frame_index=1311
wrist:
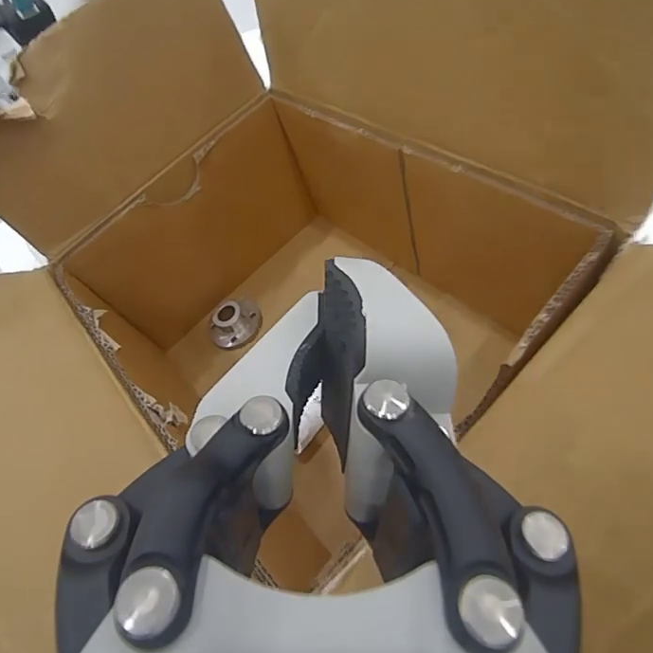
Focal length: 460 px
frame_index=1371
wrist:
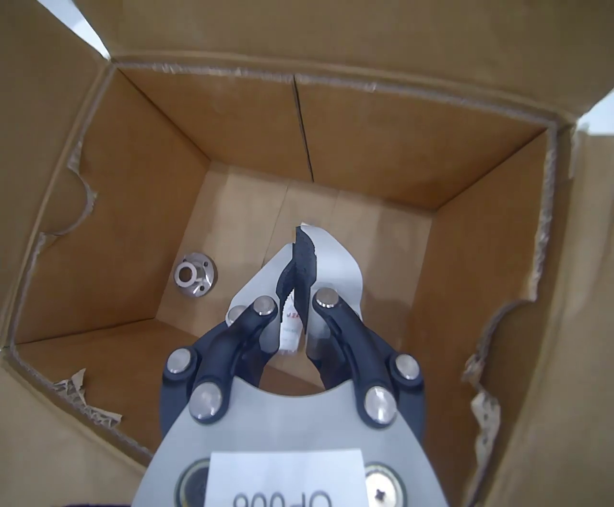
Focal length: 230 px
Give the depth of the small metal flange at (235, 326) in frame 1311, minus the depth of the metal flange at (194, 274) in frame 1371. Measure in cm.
16.3 centimeters

